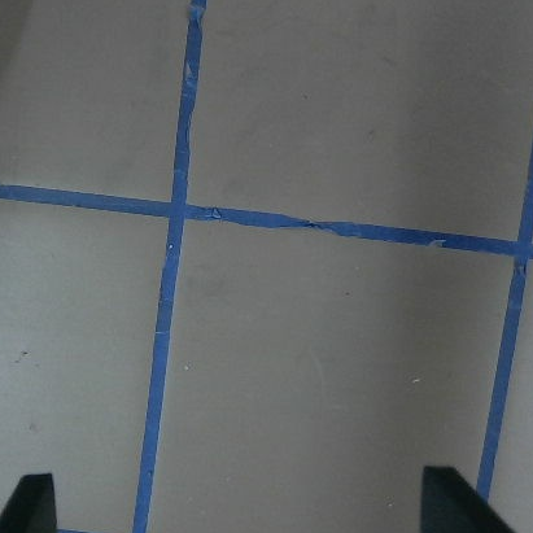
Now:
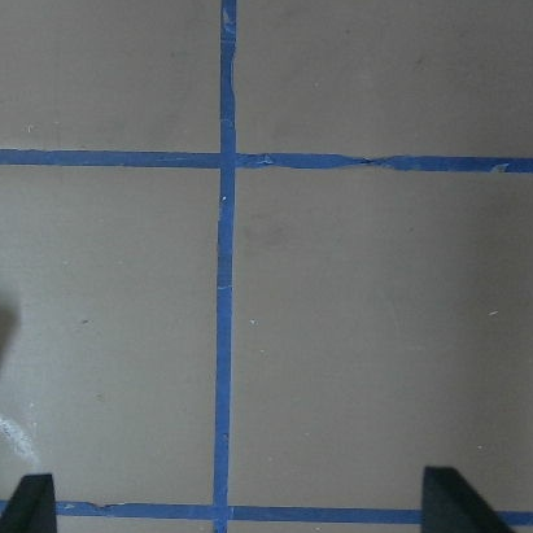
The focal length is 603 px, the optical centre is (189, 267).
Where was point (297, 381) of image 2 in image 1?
[224, 428]
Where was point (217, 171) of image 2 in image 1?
[166, 220]
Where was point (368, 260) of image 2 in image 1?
[303, 319]
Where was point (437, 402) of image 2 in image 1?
[356, 460]
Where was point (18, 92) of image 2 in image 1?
out of view
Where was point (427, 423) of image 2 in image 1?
[344, 479]
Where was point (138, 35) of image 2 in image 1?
[100, 80]
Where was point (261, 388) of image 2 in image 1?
[189, 431]
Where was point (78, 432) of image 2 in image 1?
[9, 457]
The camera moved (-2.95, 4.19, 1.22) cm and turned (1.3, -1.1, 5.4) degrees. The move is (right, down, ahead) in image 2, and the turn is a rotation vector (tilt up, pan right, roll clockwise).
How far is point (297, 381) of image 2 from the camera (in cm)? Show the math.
In image 1: (224, 428)
Lens distortion: small
With the camera's turn undone = (224, 428) rotated by (-1.3, 1.1, -5.4) degrees = (252, 438)
Parallax in y = 438 − 381 = 57 px
Pixels from centre = 438 − 267 = 171 px
Depth = (focal length × move down − pixels from centre × move ahead) / parallax = (603 × 4.19 − 171 × 1.22) / 57 = (2526.57 − 208.62) / 57 = 2317.95 / 57 = 40.7 cm
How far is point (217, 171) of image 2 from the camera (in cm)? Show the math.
In image 1: (166, 220)
Lens distortion: small
With the camera's turn undone = (166, 220) rotated by (-1.3, 1.1, -5.4) degrees = (174, 236)
Parallax in y = 236 − 171 = 65 px
Pixels from centre = 236 − 267 = -31 px
Depth = (focal length × move down − pixels from centre × move ahead) / parallax = (603 × 4.19 − (-31) × 1.22) / 65 = (2526.57 − (-37.82)) / 65 = 2564.39 / 65 = 39.5 cm
